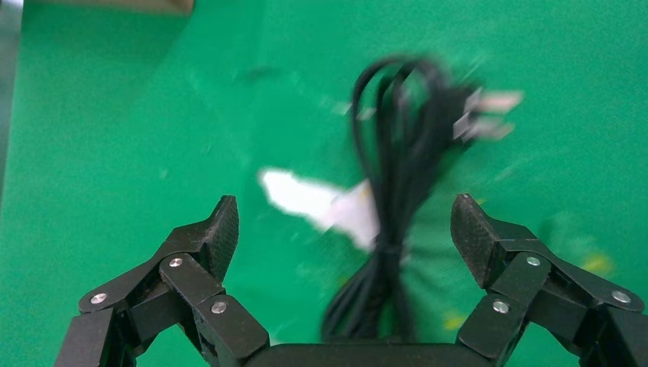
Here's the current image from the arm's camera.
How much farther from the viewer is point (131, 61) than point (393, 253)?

It's 6.1 centimeters deeper.

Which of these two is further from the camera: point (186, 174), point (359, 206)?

It's point (186, 174).

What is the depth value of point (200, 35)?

It's about 26.1 centimeters away.

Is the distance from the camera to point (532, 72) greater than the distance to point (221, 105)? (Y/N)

N

